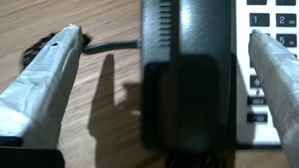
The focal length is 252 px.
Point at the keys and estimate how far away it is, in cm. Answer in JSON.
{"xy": [285, 20], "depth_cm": 18.0}
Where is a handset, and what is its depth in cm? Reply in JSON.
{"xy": [199, 32], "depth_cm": 16.3}
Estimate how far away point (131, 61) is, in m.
0.21
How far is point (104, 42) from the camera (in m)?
0.21
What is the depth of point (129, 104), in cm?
21.0
